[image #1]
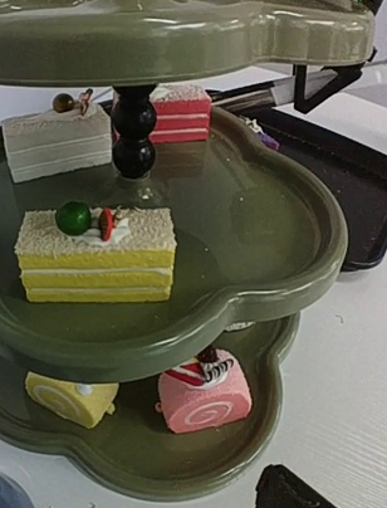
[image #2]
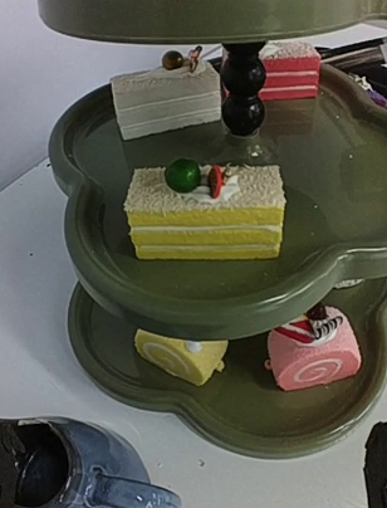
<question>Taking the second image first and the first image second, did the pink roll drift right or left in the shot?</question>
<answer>Left</answer>
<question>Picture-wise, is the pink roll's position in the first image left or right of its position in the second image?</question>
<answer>Left</answer>
